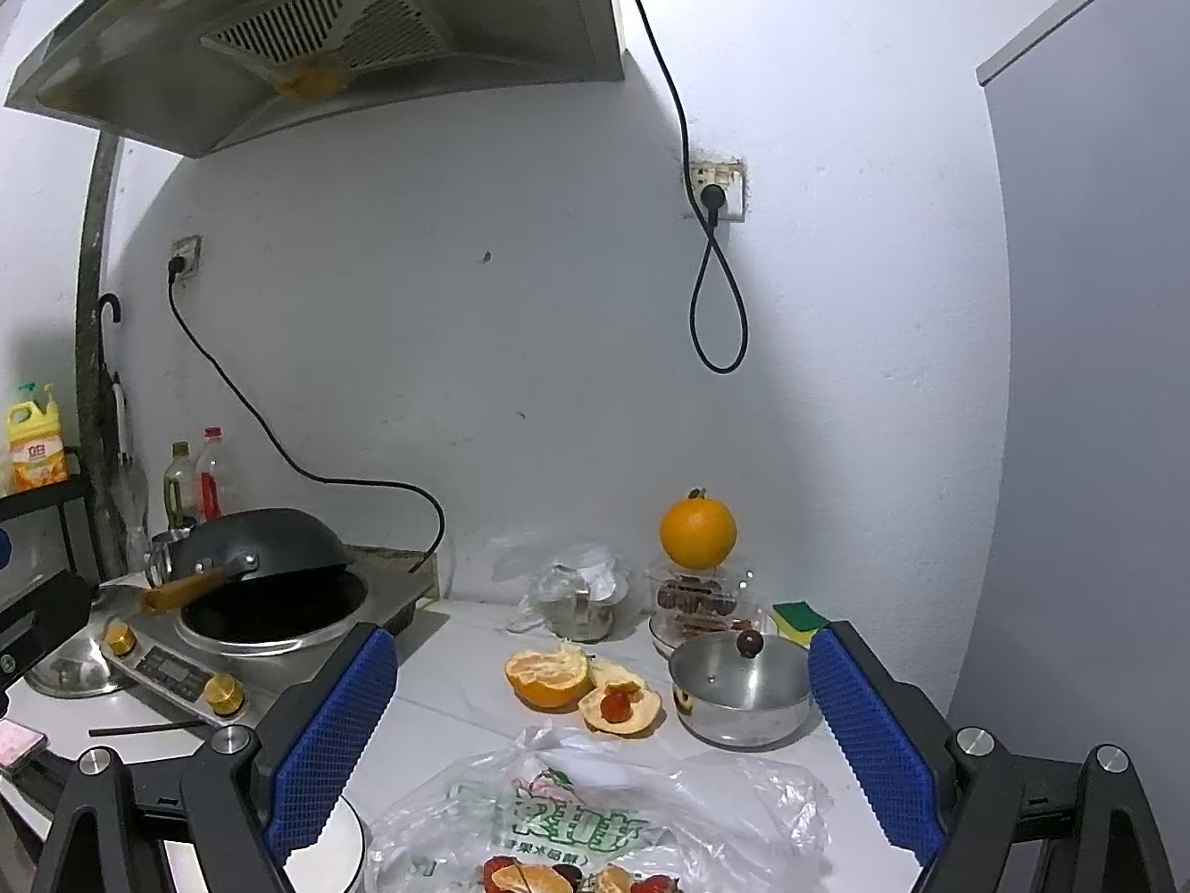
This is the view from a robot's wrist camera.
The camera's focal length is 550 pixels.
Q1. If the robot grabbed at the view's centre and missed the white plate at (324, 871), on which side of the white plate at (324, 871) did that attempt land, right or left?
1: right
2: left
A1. 1

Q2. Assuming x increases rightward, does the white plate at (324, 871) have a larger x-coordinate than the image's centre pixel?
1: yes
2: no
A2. 2

